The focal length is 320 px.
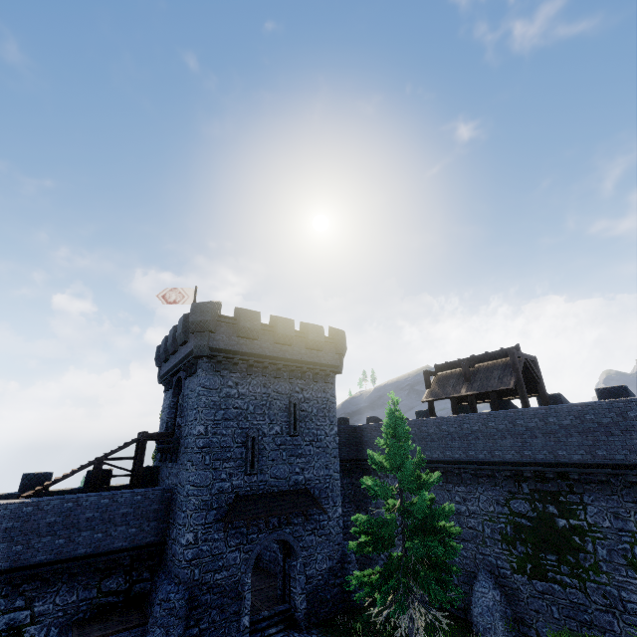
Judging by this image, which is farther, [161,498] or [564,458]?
[161,498]

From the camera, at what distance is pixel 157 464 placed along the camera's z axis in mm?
22453

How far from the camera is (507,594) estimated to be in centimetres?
1606

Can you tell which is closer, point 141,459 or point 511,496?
point 511,496

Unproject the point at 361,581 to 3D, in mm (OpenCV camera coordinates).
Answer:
(1708, 10384, 12562)

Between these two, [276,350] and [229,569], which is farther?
[276,350]

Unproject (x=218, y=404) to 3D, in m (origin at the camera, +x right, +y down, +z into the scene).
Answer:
(-5.71, 4.91, 18.17)

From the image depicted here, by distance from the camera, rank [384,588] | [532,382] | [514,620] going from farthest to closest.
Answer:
[532,382] > [514,620] > [384,588]

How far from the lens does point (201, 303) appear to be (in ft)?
62.1

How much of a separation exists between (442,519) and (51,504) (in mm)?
17850

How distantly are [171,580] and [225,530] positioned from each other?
3103mm

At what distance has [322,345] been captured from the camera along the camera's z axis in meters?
22.9

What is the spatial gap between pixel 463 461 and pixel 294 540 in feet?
35.3

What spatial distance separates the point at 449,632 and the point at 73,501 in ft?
64.7

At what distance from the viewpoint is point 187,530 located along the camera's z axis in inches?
610

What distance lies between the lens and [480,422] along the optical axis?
1830cm

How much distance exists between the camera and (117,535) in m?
16.2

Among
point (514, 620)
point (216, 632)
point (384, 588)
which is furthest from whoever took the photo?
point (514, 620)

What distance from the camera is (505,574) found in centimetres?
1630

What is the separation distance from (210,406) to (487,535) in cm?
1672

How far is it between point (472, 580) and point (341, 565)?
729 cm

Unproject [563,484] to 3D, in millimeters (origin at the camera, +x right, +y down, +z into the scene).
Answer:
(11633, 7858, 15102)

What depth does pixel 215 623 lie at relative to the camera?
1472cm
